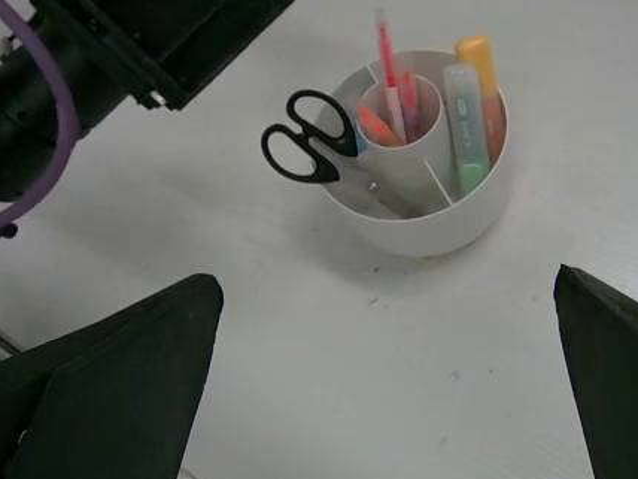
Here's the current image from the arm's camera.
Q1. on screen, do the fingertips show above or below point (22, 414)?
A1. above

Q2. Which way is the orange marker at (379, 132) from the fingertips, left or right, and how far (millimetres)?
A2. 13mm to the left

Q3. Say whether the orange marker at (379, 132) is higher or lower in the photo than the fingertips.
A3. higher

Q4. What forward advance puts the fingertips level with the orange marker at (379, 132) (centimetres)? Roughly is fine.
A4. 23cm

